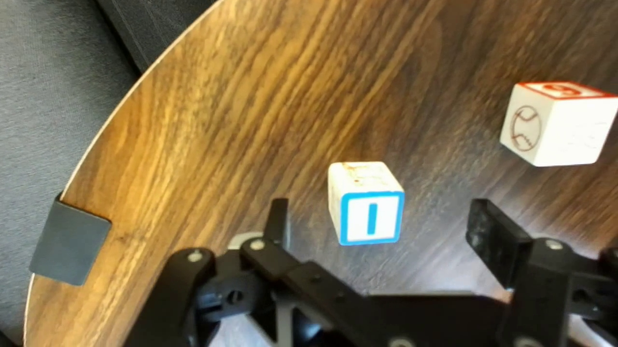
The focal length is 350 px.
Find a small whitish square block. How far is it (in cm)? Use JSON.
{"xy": [365, 191], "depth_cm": 15.6}
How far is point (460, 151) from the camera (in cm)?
18.5
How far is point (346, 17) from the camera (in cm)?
14.9
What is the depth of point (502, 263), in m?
0.135
